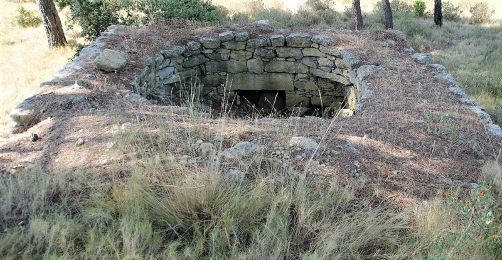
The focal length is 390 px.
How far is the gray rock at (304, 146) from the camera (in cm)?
378.3
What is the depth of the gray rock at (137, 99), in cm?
516.8
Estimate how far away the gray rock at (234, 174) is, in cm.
317.2
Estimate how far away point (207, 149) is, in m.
3.543
